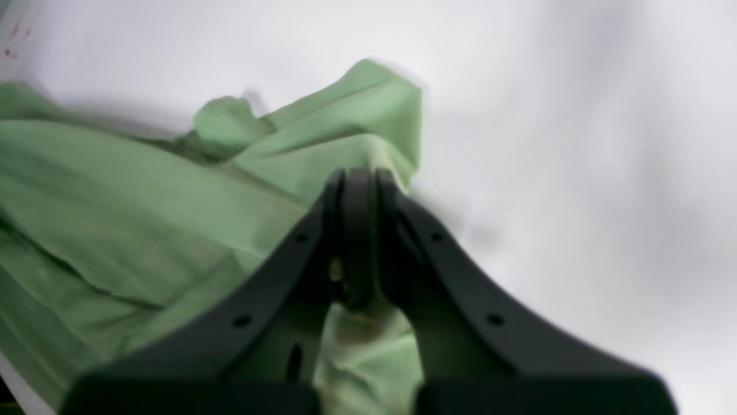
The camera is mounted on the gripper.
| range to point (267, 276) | 3 in |
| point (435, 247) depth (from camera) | 3 in |
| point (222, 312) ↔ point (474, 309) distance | 2 in |
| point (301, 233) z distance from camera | 3 in |
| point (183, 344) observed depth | 2 in |
